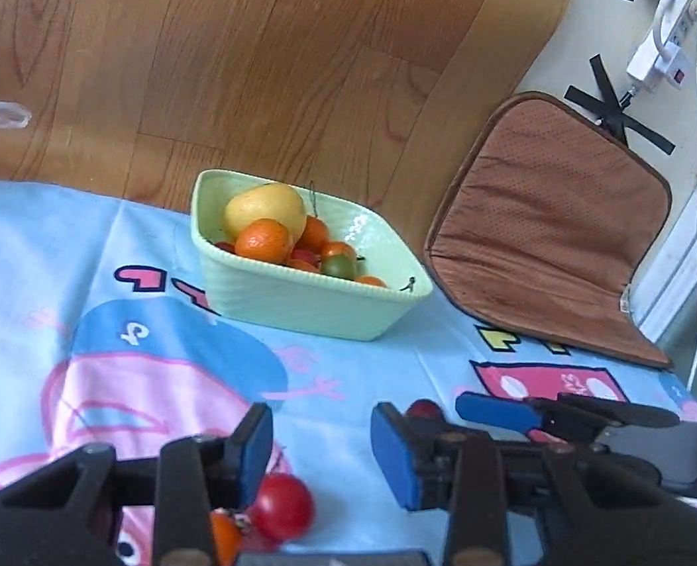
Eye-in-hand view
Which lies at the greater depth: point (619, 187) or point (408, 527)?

Point (619, 187).

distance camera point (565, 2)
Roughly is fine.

42 centimeters.

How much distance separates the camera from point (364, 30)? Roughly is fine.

42 centimeters.

